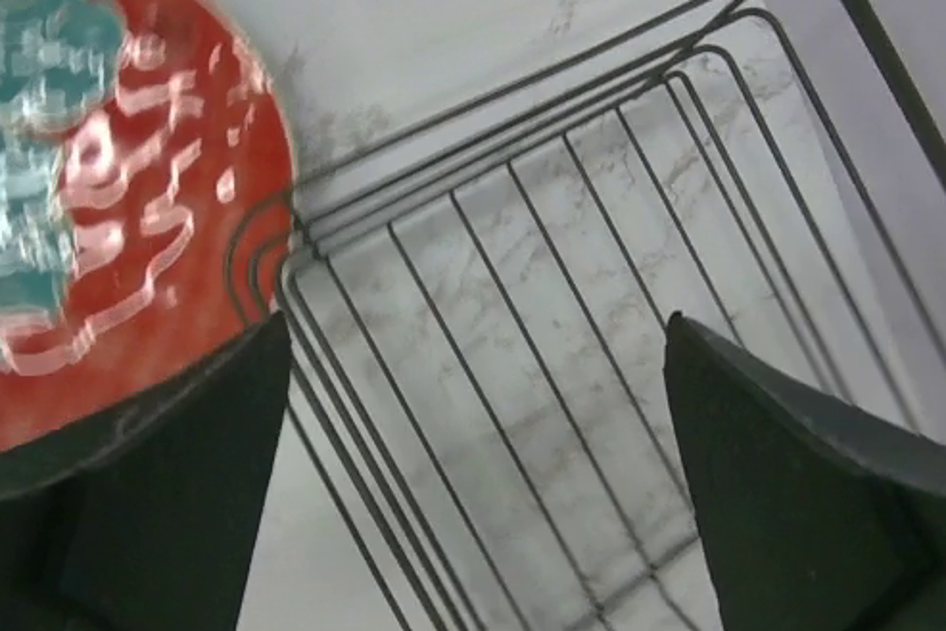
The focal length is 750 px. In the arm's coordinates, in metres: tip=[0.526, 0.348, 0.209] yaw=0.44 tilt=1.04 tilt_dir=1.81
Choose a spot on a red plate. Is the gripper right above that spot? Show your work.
Red plate: pixel (171, 158)
Going straight down, the gripper lands at: (344, 337)
Offset right in the picture: about -0.072 m
Offset up in the picture: about 0.072 m
Picture right, in the arm's axes = (cos(yaw), sin(yaw)) = (cos(0.44), sin(0.44)) = (0.905, 0.426)
Picture up, in the arm's axes = (-sin(yaw), cos(yaw)) = (-0.426, 0.905)
Move = offset right * picture right + offset up * picture up = -0.072 * (0.905, 0.426) + 0.072 * (-0.426, 0.905) = (-0.096, 0.034) m
Target = tip + move = (0.526, 0.348) + (-0.096, 0.034) = (0.430, 0.382) m
Distance to move = sqrt((-0.096)^2 + 0.034^2) = 0.102 m
Lined up (within 0.02 m)? 0.102 >= 0.02, so no
